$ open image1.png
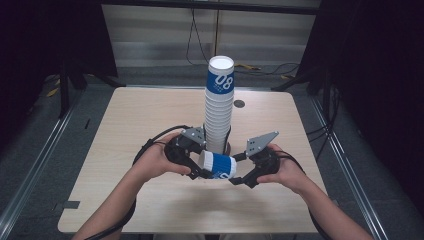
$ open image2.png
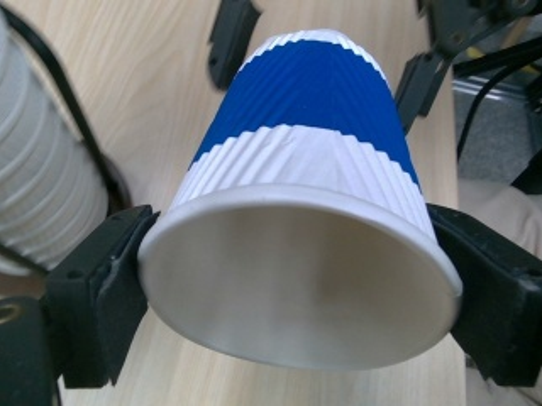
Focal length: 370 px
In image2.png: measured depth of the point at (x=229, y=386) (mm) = 203
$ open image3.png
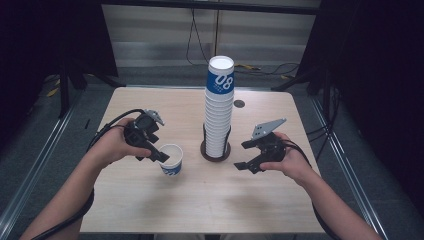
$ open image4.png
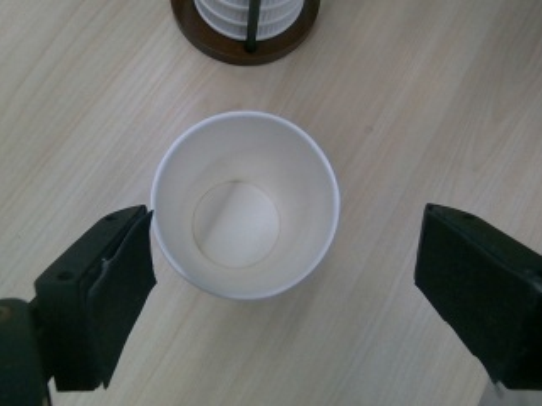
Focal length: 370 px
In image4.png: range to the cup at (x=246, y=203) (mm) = 244
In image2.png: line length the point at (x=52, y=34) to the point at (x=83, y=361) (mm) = 321
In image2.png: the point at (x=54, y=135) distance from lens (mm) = 150
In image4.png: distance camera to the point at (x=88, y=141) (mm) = 235
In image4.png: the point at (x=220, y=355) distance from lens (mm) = 226
